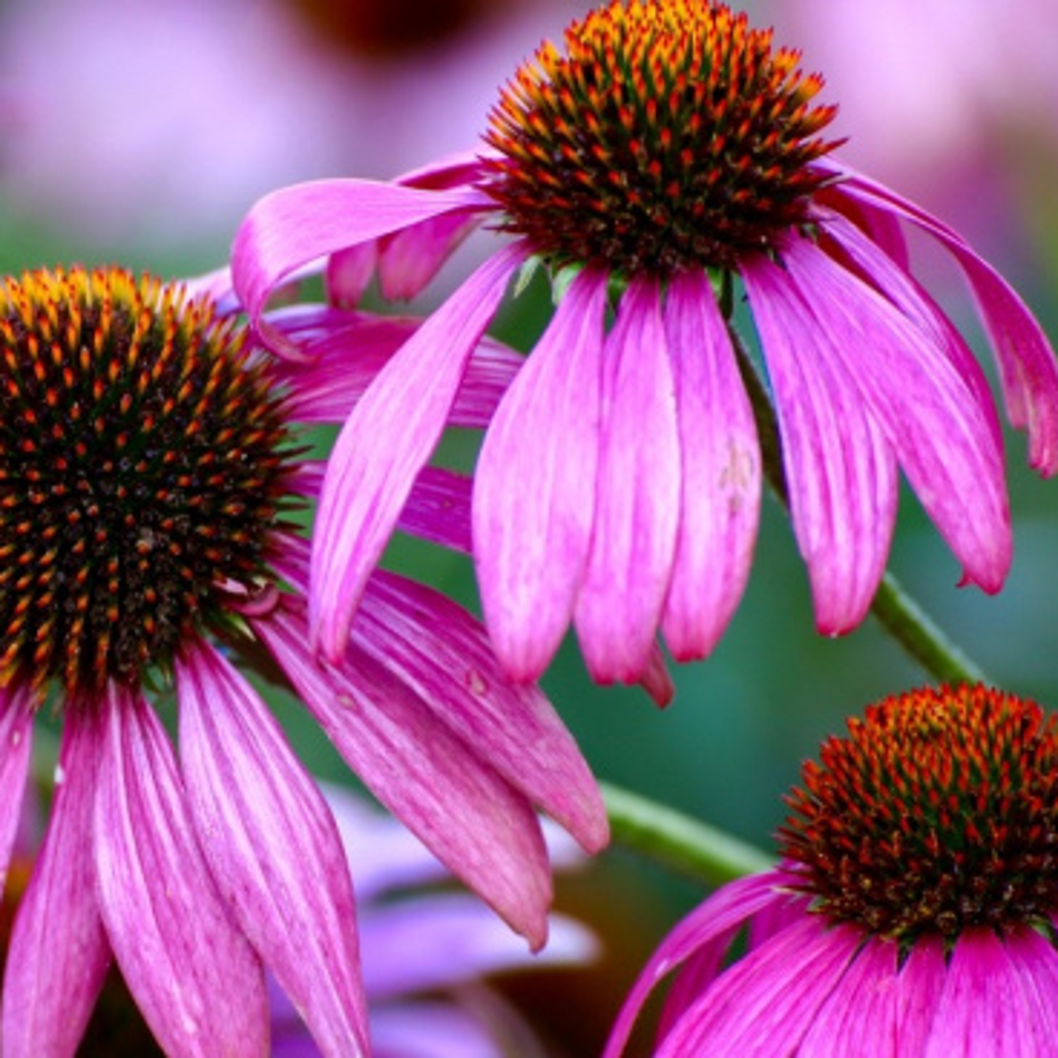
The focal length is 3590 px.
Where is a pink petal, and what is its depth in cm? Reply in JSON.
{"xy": [541, 484], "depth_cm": 26.8}
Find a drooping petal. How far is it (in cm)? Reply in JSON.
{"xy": [392, 449], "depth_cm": 27.5}
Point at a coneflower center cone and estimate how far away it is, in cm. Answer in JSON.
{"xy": [73, 475], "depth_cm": 31.6}
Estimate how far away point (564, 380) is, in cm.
27.8
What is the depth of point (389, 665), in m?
0.291
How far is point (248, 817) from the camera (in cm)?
29.3
